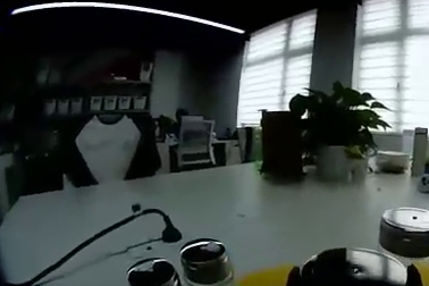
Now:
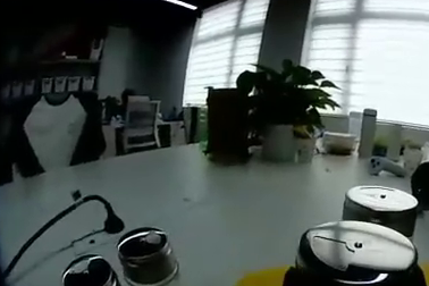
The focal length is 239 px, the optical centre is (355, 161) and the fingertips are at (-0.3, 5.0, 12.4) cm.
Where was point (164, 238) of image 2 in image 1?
[223, 248]
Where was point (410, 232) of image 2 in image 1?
out of view
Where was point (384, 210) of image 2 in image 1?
[413, 230]
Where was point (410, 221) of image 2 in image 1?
out of view
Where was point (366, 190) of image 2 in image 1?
[399, 211]
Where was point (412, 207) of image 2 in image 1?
out of view
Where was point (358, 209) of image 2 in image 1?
[391, 229]
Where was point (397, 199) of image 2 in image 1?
[427, 220]
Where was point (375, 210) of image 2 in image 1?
[405, 230]
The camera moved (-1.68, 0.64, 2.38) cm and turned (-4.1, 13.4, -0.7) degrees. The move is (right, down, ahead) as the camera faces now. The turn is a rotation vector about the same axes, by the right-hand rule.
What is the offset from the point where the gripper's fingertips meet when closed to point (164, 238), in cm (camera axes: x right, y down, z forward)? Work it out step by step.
Same point in image 1: (223, 248)
Lens distortion: too large to triangulate
Depth ≈ 12.3 cm
Right of the camera ≈ -13.6 cm
Down from the camera ≈ 5.5 cm
Offset = (right, down, depth) - fingertips = (-13.6, 5.5, 12.3) - (-0.3, 5.0, 12.4) = (-13.3, 0.5, -0.1) cm
Between the fingers? no
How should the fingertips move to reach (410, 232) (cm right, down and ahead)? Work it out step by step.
Same point in image 1: out of view, so can't triangulate
Depth ≈ 16.0 cm
Right of the camera ≈ 3.9 cm
Down from the camera ≈ 5.0 cm
Offset = (right, down, depth) - fingertips = (3.9, 5.0, 16.0) - (-0.3, 5.0, 12.4) = (4.2, 0.0, 3.6) cm
Between the fingers? no
